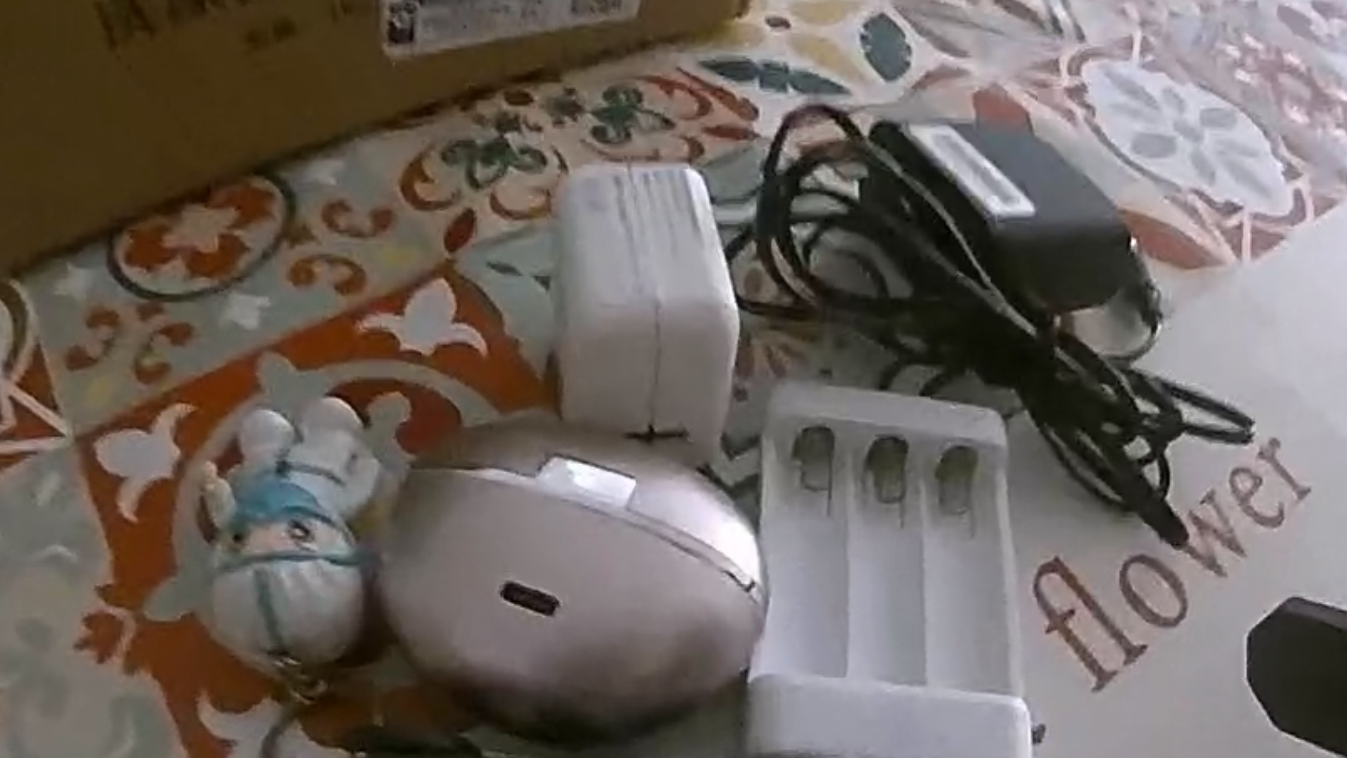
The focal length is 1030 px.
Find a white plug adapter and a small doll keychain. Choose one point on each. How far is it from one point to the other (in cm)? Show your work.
White plug adapter: at (645, 290), depth ~ 15.9 cm
Small doll keychain: at (290, 549), depth ~ 15.7 cm
Offset across the image ~ 6.9 cm
Depth offset = 15.9 - 15.7 = 0.2 cm
Distance = sqrt(offset across the image**2 + depth offset**2) = sqrt(6.9**2 + 0.2**2) = 6.9 cm
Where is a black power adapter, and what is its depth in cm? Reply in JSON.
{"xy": [1018, 215], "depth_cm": 18.6}
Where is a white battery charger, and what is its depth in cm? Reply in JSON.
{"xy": [892, 599], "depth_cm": 17.0}
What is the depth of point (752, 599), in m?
0.155
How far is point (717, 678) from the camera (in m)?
0.154
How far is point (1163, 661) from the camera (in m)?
0.169
